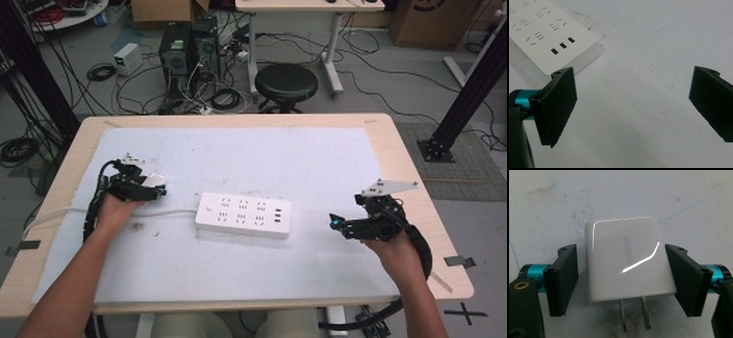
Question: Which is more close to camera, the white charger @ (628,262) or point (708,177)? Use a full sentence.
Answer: Between the white charger @ (628,262) and point (708,177), the lens is nearest to the white charger @ (628,262).

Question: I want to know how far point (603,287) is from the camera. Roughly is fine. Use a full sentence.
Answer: Along the camera's viewing axis, point (603,287) is 3 in out.

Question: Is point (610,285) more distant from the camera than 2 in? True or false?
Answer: True

